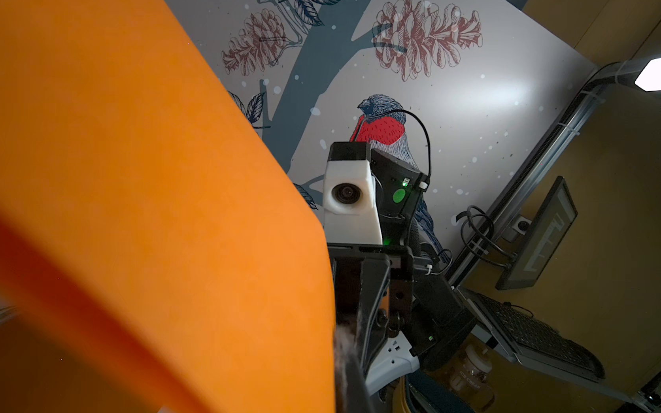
What's the distance to the point at (373, 196) from the camera position? Answer: Roughly 0.188 meters from the viewpoint.
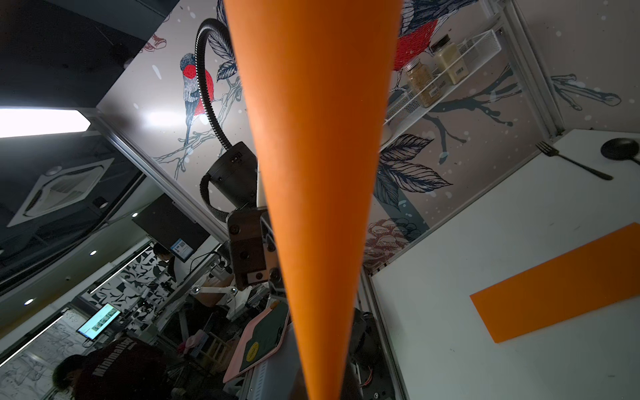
What's the distance to the point at (486, 256) from the camera position? Answer: Roughly 0.541 meters from the viewpoint.
